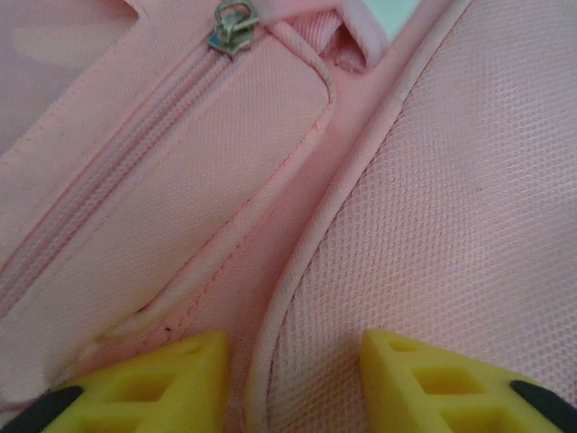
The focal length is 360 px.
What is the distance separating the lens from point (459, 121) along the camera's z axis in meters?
0.111

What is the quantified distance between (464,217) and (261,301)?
2.55 inches

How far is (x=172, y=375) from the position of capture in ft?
0.229

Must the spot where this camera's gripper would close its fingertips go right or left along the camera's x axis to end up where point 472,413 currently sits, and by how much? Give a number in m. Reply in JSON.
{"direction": "right", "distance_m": 0.029}

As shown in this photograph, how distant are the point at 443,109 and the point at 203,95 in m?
0.076

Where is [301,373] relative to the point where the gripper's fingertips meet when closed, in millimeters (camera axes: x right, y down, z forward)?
(2, 5, -3)

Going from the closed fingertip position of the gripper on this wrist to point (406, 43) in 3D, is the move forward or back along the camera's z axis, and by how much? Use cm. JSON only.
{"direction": "forward", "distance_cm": 2.6}

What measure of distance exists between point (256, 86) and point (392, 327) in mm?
82

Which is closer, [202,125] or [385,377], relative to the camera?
[385,377]

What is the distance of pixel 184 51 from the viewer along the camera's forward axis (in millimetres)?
112

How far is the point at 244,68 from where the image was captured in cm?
11.2

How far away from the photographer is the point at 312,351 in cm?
9.2

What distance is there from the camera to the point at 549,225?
10.7 centimetres

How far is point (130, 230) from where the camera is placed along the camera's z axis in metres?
0.099

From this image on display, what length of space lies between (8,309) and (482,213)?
0.135 metres

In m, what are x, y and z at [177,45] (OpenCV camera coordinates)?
(-0.036, -0.055, 0.113)

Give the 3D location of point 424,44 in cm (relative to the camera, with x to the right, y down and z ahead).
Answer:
(4.5, -5.6, 11.6)

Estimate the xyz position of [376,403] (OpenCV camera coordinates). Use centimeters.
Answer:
(2.0, 4.3, 8.2)

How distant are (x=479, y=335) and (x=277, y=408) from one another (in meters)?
0.058

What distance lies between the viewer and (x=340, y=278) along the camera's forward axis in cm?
9.6

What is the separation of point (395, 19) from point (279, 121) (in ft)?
0.167

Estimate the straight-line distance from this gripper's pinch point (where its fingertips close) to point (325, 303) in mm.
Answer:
14

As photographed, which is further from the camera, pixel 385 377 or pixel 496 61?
pixel 496 61

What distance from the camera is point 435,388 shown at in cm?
7.2
